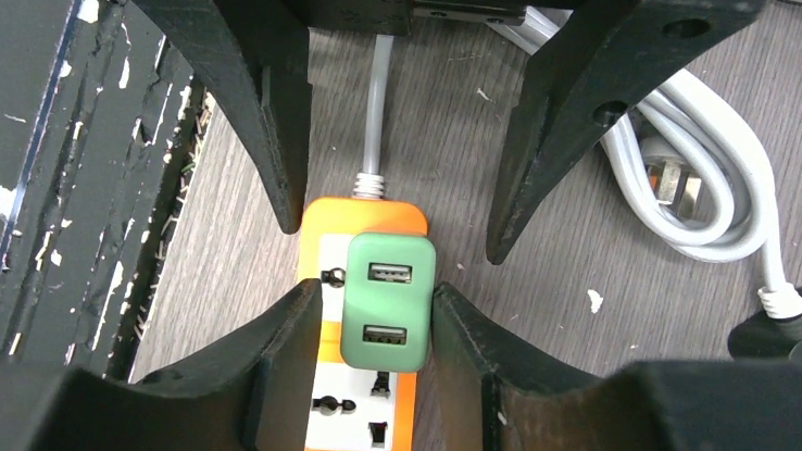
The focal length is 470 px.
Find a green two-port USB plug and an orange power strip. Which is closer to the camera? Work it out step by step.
Green two-port USB plug: pixel (388, 300), depth ≈ 13.3 cm
Orange power strip: pixel (353, 435), depth ≈ 17.9 cm
Depths: 13.3 < 17.9
Closer to the camera: green two-port USB plug
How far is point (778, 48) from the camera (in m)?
0.214
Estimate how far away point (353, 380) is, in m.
0.179
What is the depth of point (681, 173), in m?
0.186
